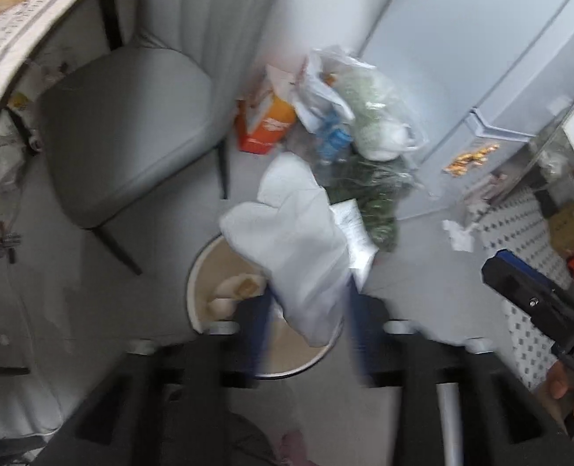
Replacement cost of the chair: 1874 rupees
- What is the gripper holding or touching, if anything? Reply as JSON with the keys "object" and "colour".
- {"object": "crumpled tissue or cloth-like item", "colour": "white"}
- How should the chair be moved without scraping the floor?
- Lift it, don't drag it.
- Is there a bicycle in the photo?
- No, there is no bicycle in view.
- please estimate depth for the round trash bin seen at (x=194, y=279)
Use cm.
- 37.2 centimeters, roughly.
- Next, the distance between the round trash bin seen at (x=194, y=279) and the crumpled white tissue seen at (x=295, y=244). Use cm.
- Roughly 31.1 centimeters in a straight line.
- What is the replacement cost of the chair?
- 1874 rupees
